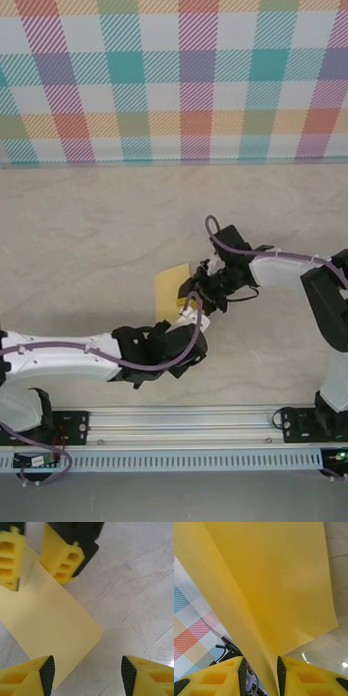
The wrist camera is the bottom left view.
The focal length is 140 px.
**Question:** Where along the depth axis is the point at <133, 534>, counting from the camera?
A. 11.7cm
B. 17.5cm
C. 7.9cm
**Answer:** B

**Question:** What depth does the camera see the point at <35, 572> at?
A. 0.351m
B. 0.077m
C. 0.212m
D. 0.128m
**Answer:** D

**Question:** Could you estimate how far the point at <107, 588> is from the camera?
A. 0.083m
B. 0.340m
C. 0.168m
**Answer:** C

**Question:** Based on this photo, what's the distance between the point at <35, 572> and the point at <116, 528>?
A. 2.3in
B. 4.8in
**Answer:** B

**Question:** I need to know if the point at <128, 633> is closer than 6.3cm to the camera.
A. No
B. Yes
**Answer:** A

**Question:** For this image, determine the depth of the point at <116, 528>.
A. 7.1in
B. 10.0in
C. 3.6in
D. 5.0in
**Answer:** A

